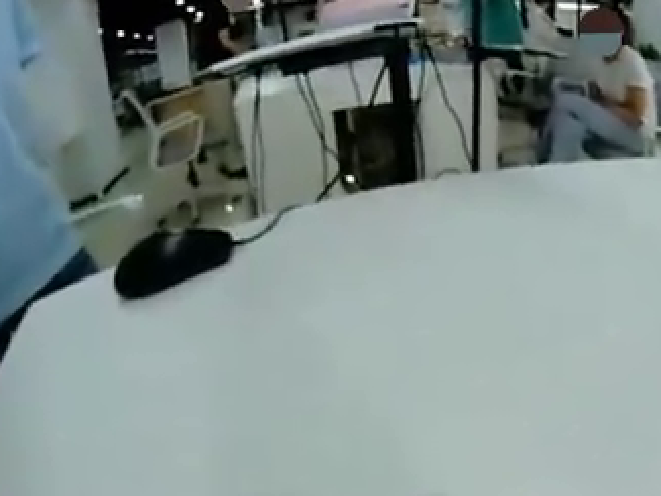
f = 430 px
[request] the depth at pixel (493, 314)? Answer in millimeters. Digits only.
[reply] 239
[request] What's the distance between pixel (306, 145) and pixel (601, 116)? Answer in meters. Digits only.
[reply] 1.282
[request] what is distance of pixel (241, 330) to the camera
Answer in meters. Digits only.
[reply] 0.269
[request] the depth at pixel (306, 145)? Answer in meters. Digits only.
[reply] 1.842
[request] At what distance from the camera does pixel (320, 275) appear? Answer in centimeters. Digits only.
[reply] 31.2
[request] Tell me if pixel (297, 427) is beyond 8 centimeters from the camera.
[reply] yep
